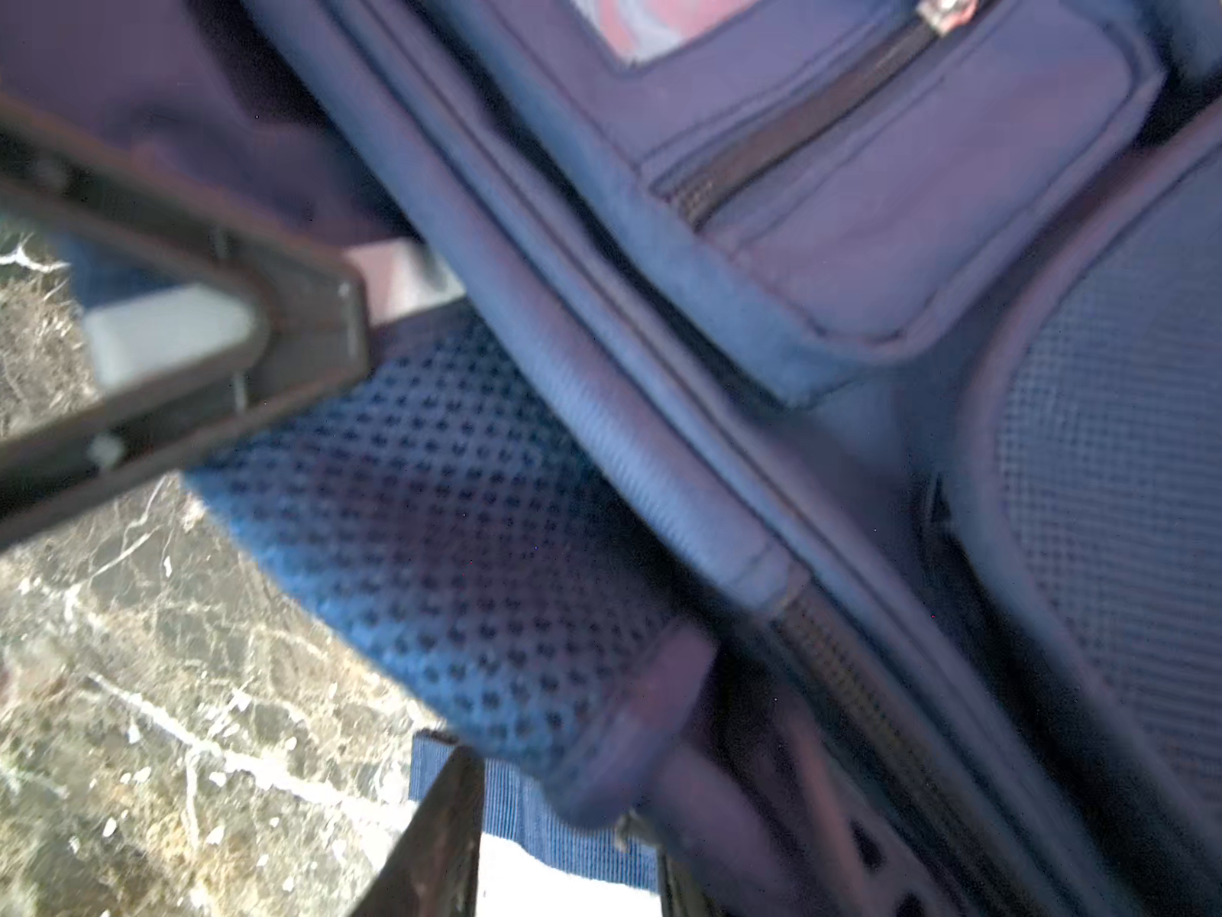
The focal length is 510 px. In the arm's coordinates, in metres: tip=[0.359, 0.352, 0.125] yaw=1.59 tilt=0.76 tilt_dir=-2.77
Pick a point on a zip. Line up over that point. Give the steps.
Zip: at (709, 192)
Going straight down, the gripper lands at: (646, 681)
Offset right in the image ~ 0.034 m
Offset up in the image ~ 0.083 m
Image right, in the arm's axes = (cos(yaw), sin(yaw)) = (cos(1.59), sin(1.59)) = (-0.019, 1.000)
Image up, in the arm's axes = (-sin(yaw), cos(yaw)) = (-1.000, -0.019)
Move = offset right * image right + offset up * image up = 0.034 * (-0.019, 1.000) + 0.083 * (-1.000, -0.019) = (-0.084, 0.032) m
Goal = tip + move = (0.359, 0.352) + (-0.084, 0.032) = (0.275, 0.384) m
Length of the move = sqrt((-0.084)**2 + 0.032**2) = 0.090 m
Lined up before moving (within 0.02 m)? 0.090 >= 0.02, so no
